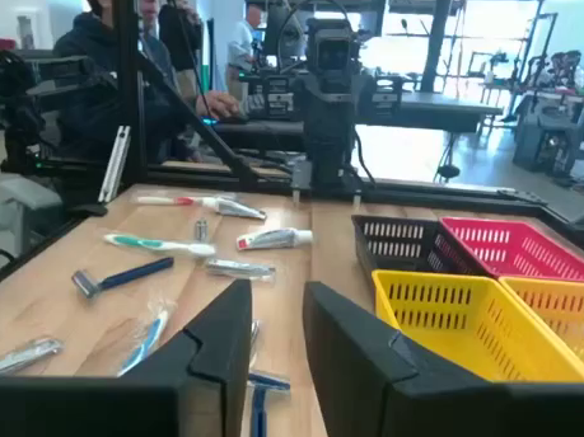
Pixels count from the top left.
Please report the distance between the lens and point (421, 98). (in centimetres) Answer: approximately 119.5 centimetres
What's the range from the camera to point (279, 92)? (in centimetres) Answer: approximately 58.5 centimetres
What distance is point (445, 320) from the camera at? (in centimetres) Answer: approximately 39.6 centimetres
